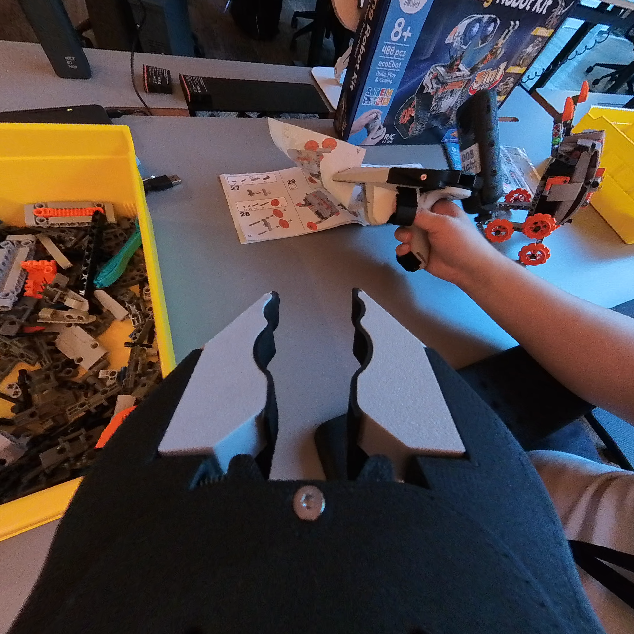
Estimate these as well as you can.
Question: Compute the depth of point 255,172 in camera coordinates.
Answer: Around 39.9 cm

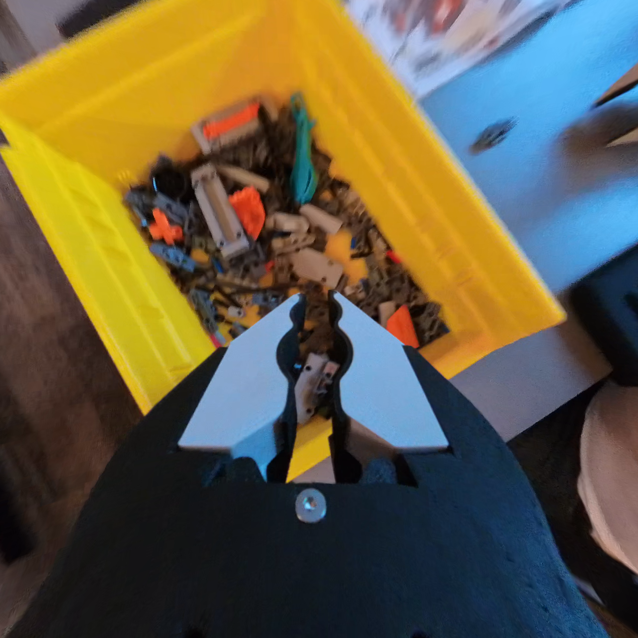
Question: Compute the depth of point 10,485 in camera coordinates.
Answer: Around 91.6 cm

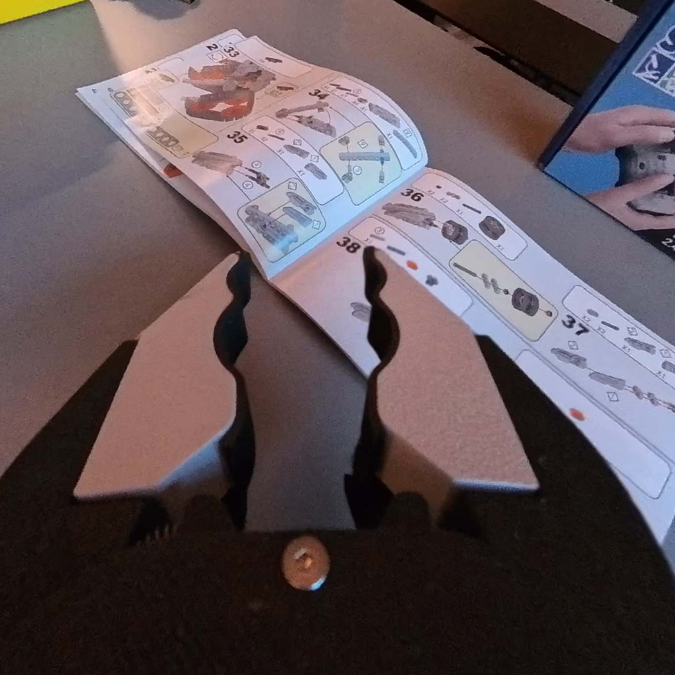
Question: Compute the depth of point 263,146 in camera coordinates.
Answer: Around 19.4 cm

